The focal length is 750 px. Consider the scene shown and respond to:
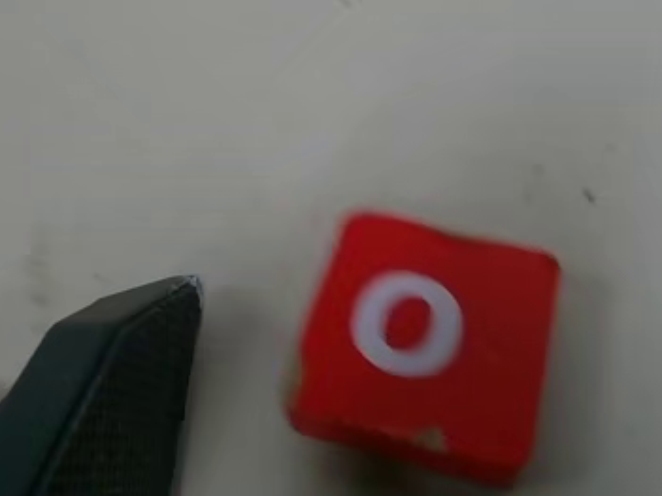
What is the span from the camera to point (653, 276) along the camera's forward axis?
0.103 metres

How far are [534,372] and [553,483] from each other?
0.051ft

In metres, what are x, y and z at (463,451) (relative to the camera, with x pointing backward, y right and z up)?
(-0.082, 0.015, -0.022)

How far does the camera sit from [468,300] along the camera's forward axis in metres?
0.090

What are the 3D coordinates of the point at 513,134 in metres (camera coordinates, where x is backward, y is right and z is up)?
(-0.117, 0.029, 0.018)

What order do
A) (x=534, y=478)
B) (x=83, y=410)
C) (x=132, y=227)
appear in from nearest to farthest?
(x=83, y=410) < (x=534, y=478) < (x=132, y=227)

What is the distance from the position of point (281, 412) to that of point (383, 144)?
0.045m

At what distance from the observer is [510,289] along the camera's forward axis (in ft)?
0.298

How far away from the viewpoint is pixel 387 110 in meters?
0.121

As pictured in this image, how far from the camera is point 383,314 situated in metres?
0.090

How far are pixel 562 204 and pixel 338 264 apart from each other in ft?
0.125

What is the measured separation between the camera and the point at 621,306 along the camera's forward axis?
0.101 m

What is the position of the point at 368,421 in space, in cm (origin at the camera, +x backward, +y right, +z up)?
(-8.4, 0.4, -1.9)

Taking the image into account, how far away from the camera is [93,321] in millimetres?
78

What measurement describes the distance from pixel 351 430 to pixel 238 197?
0.043m

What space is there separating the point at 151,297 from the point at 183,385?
0.63 inches

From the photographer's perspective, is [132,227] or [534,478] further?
[132,227]

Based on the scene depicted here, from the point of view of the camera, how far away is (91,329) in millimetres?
76

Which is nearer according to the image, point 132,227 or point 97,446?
point 97,446

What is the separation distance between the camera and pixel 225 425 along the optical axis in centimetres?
9.7

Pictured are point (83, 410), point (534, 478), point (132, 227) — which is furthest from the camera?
point (132, 227)
